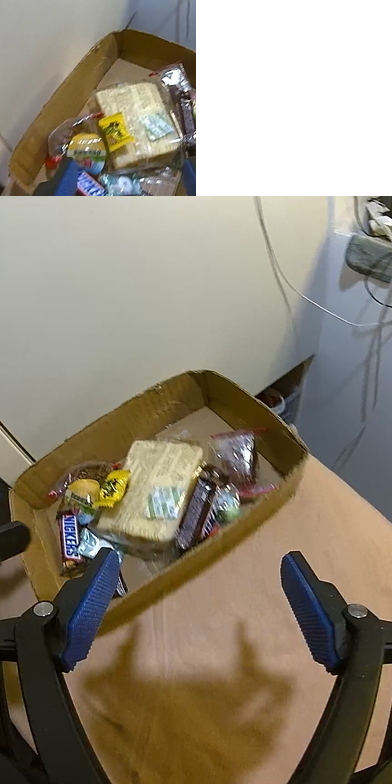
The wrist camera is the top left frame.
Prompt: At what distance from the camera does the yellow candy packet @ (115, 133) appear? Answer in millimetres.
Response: 228 mm.

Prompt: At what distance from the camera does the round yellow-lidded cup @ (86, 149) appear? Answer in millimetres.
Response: 222 mm.

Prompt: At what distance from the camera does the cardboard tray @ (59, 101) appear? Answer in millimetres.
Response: 243 mm.

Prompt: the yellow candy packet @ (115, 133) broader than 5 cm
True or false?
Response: False.

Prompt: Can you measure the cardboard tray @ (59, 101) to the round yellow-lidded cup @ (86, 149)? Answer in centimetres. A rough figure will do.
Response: 6 cm.

